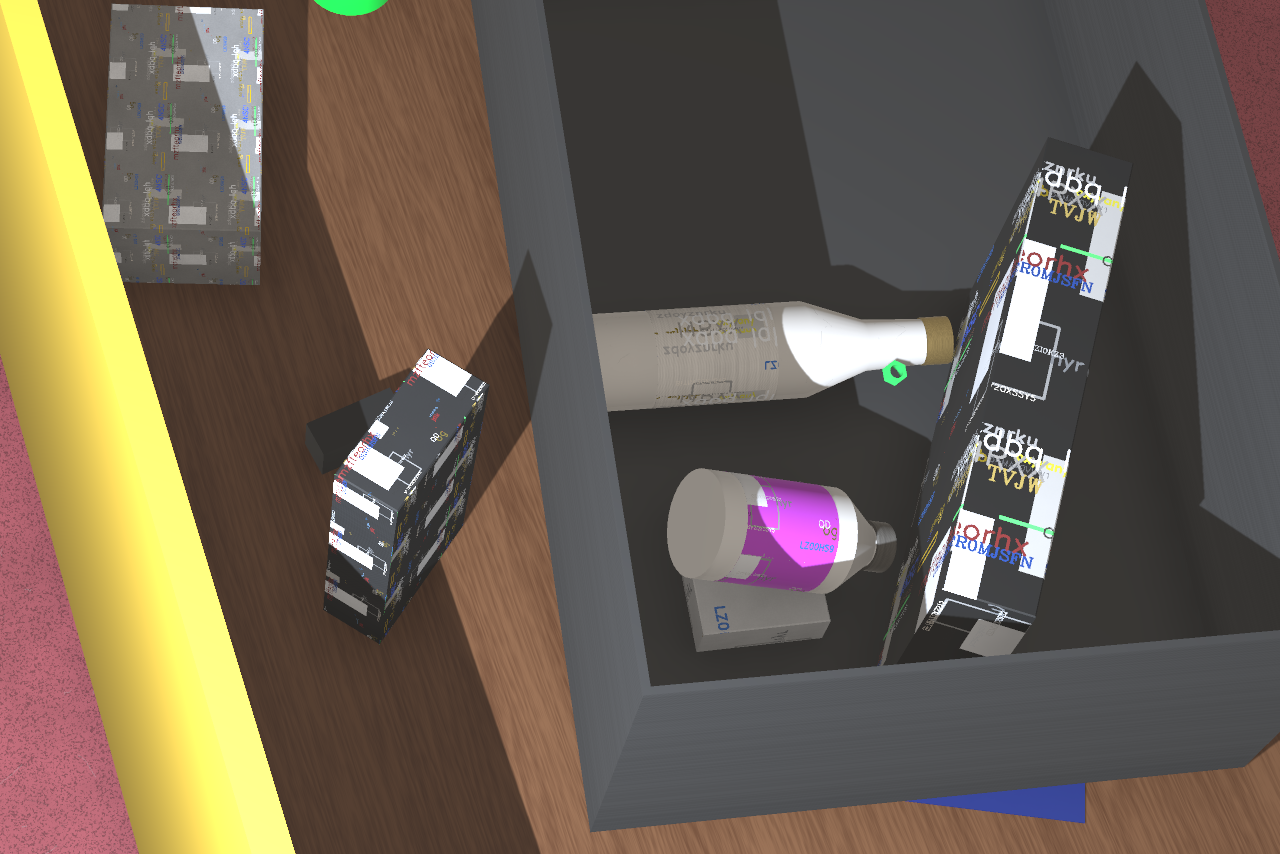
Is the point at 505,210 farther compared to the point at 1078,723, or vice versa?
the point at 505,210

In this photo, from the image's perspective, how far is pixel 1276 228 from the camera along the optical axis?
273.1 cm

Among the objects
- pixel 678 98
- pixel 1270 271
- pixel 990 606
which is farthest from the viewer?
pixel 678 98

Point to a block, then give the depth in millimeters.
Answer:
(342,430), 1587 millimeters

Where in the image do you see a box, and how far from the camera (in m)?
(402, 495), 1.399 m

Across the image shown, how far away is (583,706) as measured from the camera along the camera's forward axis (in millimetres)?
1516

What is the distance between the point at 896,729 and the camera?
1.437 m

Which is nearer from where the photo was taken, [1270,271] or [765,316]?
[1270,271]

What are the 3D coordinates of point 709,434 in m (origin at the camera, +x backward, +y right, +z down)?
(-1.647, 0.043, 0.005)

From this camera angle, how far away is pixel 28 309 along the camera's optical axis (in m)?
1.906

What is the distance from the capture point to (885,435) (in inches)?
65.50

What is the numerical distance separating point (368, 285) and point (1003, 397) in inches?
16.85

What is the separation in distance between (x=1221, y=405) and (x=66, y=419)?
768mm

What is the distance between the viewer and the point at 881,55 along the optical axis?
5.887 ft

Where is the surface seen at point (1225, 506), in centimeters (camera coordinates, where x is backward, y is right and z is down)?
(-158.8, 35.0, 4.8)

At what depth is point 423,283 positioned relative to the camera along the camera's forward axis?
5.484 ft

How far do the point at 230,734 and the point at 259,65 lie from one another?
507 millimetres

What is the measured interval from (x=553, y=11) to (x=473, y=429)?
0.418 m

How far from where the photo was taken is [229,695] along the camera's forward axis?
131.9cm
